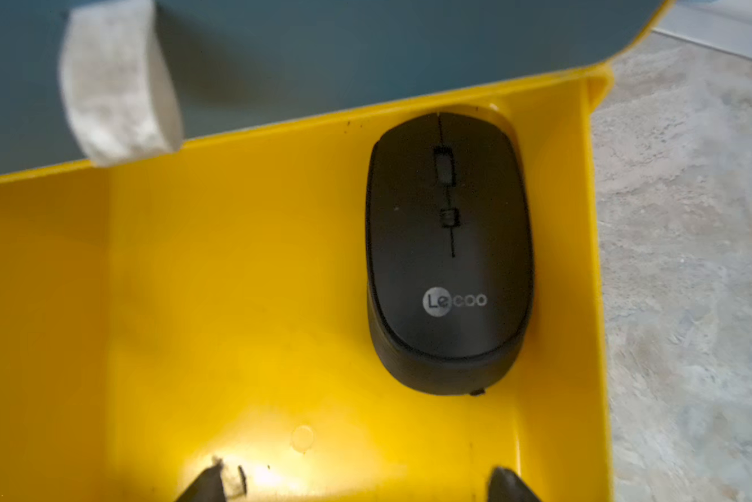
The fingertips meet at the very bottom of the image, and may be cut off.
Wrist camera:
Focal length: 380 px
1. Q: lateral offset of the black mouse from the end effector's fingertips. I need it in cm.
The left/right gap between the gripper fingers and the black mouse measures 2.8 centimetres to the right.
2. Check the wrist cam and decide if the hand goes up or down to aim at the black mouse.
To line up on the black mouse, the camera view shows the gripper should go up.
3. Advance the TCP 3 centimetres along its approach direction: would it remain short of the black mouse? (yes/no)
yes
